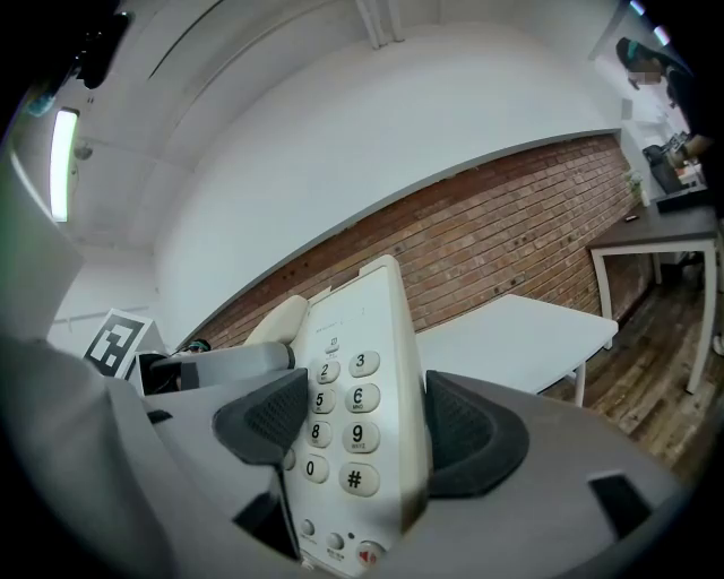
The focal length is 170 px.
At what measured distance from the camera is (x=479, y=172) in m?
0.737

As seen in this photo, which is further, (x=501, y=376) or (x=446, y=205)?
(x=446, y=205)

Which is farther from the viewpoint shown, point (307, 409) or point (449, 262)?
point (449, 262)

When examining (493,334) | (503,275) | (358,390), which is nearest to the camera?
(358,390)

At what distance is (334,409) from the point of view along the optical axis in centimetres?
8.0

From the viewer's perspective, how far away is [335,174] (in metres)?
0.797

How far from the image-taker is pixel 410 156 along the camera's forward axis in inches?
27.64

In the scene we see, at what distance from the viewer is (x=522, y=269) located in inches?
28.21

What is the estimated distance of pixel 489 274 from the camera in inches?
30.35

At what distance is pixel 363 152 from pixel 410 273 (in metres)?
0.687

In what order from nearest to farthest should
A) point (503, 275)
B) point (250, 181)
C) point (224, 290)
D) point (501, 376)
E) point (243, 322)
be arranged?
1. point (501, 376)
2. point (503, 275)
3. point (250, 181)
4. point (224, 290)
5. point (243, 322)

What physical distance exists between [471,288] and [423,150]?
738 mm

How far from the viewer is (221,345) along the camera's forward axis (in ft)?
4.534

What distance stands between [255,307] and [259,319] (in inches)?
4.06

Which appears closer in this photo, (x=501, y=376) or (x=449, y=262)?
(x=501, y=376)

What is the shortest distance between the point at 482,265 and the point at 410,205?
1.632ft

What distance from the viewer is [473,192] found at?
76.0 cm

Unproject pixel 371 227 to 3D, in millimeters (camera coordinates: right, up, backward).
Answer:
(45, 333, -920)

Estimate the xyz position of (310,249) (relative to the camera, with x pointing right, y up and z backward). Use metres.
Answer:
(-0.330, 0.239, -1.026)

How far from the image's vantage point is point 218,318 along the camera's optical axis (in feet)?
4.426

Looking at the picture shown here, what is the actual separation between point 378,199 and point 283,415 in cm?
85.0

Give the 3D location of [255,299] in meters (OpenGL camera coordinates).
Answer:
(-0.833, -0.089, -1.186)

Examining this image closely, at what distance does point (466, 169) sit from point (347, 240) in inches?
30.02
